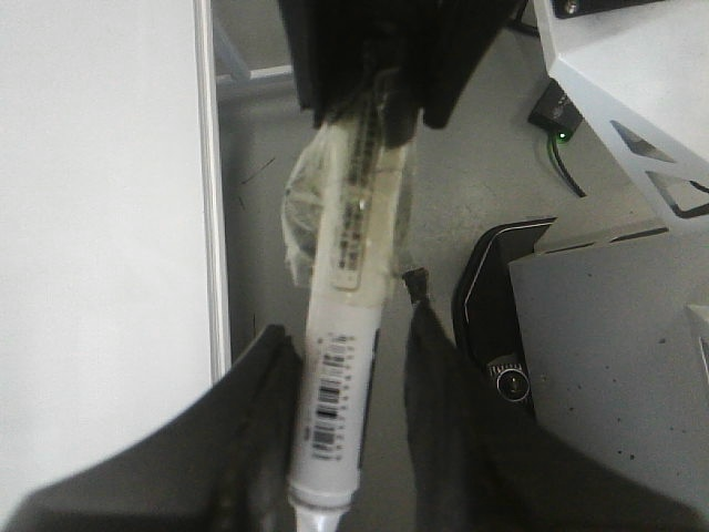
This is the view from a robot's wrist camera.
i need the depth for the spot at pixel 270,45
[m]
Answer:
Somewhere near 1.189m.
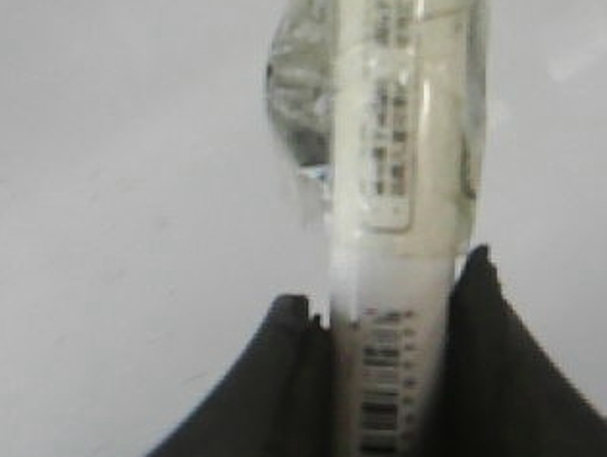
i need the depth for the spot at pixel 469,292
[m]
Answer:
Somewhere near 0.115m.
